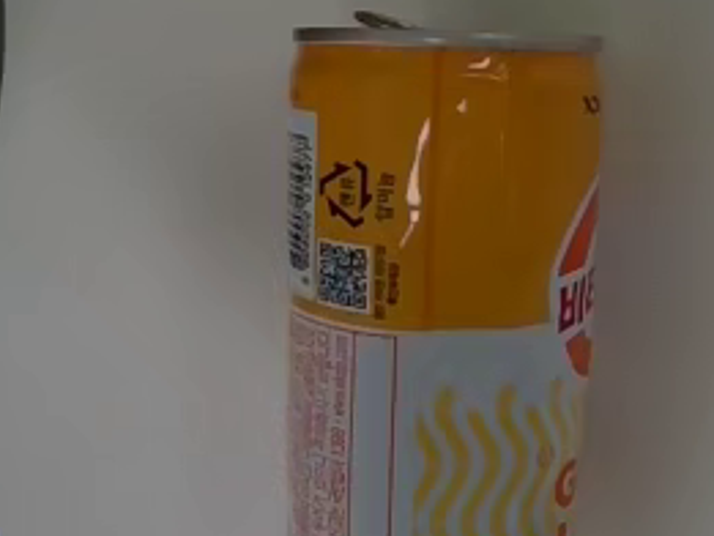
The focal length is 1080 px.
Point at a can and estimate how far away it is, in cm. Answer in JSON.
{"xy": [441, 236], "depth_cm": 16.1}
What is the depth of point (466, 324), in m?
0.164
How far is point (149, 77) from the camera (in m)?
0.247
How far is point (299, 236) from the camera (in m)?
0.174
